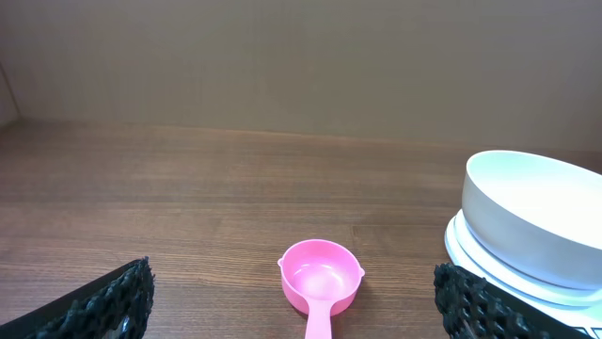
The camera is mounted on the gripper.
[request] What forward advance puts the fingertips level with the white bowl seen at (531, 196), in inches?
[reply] About 9.3 inches.
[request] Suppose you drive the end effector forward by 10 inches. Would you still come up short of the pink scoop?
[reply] nope
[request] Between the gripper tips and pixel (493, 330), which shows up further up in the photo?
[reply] In the photo, the gripper tips appear further up.
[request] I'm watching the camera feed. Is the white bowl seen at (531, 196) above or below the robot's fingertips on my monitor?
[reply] The white bowl seen at (531, 196) appears above the robot's fingertips in the 2D image.
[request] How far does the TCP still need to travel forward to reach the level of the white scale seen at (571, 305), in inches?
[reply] 4.6 inches or so.
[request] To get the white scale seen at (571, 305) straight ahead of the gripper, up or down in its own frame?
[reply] It's down.
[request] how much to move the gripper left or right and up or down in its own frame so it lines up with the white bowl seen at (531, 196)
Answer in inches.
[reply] Move 10.7 inches to the right and 4.4 inches down.
